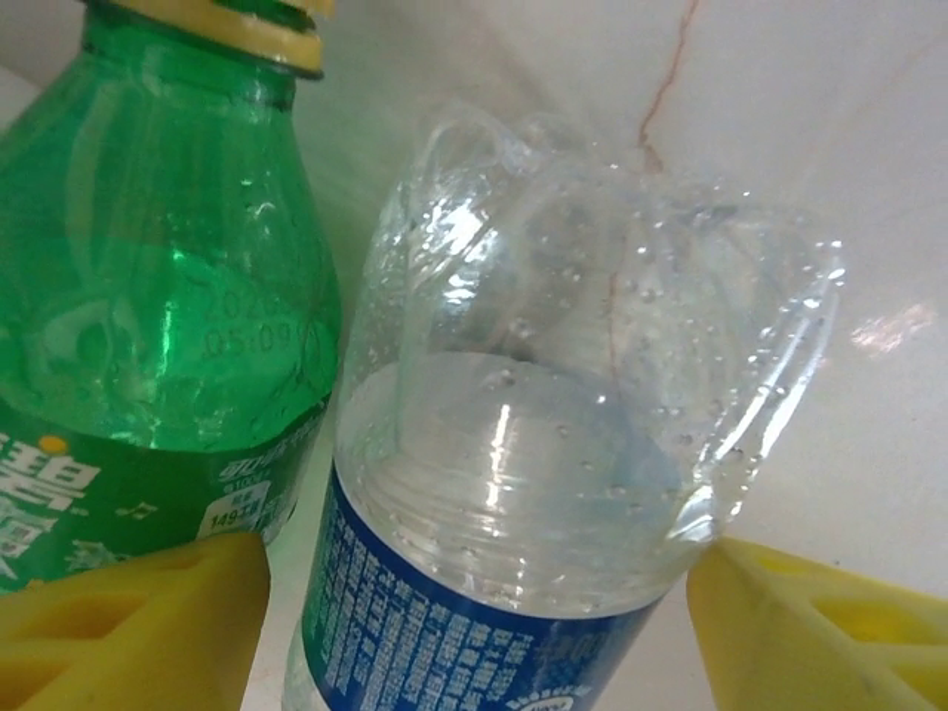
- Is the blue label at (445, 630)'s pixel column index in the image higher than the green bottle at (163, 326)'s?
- Yes
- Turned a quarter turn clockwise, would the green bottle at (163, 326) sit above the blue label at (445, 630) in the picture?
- Yes
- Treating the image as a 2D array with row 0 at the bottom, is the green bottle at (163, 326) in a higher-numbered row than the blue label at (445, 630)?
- Yes
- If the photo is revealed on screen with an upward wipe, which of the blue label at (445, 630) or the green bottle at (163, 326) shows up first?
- The blue label
